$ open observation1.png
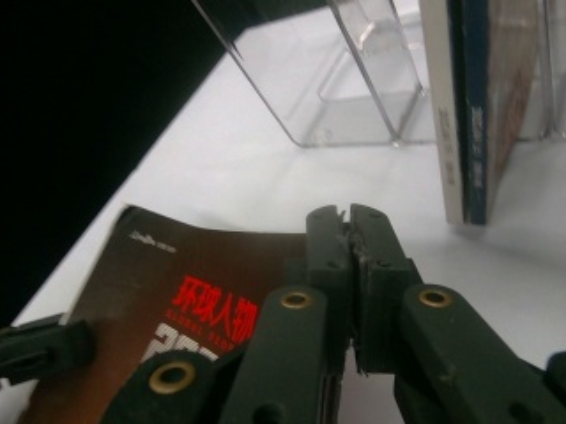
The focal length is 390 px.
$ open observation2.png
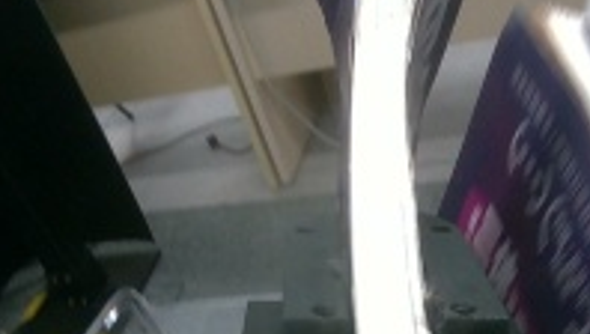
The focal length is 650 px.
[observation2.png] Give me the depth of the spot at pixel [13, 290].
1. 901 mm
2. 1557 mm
2. 1557 mm
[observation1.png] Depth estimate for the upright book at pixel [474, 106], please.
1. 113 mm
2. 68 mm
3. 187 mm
1. 113 mm
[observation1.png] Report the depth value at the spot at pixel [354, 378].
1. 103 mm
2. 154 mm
2. 154 mm
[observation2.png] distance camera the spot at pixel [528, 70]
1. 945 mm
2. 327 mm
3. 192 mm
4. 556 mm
3. 192 mm
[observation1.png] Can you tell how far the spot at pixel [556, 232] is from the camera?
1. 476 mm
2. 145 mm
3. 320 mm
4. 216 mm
2. 145 mm
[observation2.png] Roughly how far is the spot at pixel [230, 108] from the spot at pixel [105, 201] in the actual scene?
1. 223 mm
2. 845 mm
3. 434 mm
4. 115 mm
2. 845 mm
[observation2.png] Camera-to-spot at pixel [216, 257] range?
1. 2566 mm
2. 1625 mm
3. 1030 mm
2. 1625 mm
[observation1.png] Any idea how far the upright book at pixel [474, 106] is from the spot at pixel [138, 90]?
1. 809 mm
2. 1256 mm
2. 1256 mm
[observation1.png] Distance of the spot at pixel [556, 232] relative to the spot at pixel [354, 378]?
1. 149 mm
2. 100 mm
2. 100 mm
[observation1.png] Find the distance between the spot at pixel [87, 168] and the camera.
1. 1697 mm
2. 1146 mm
2. 1146 mm
